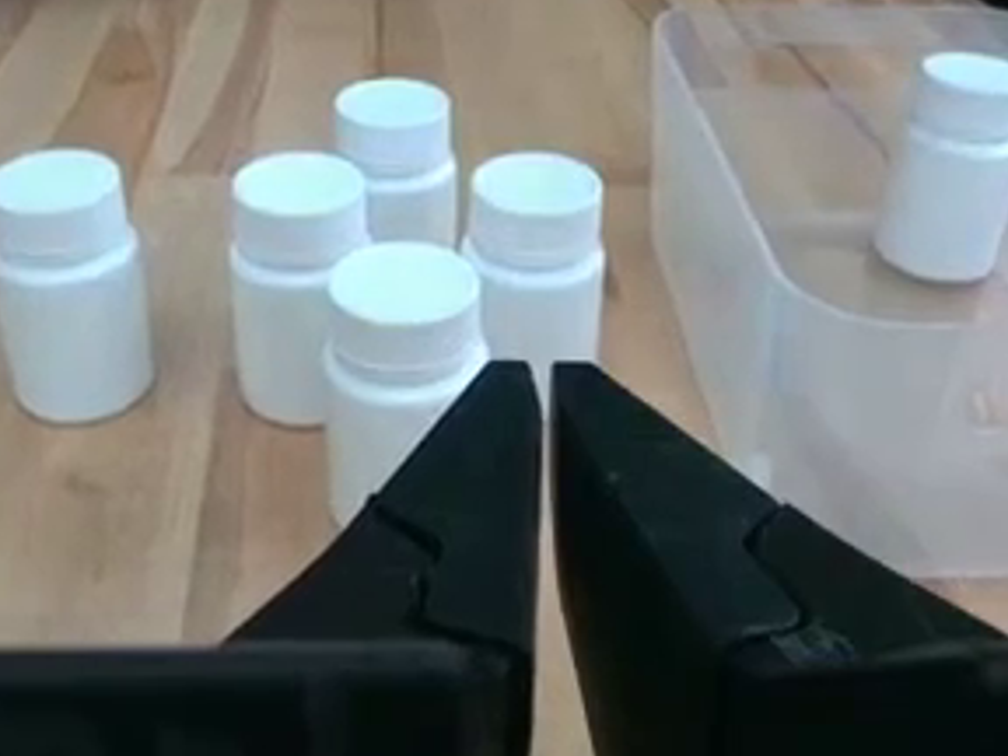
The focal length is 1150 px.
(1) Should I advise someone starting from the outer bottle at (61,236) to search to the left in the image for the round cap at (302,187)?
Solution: no
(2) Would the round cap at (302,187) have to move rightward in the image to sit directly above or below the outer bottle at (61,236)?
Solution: no
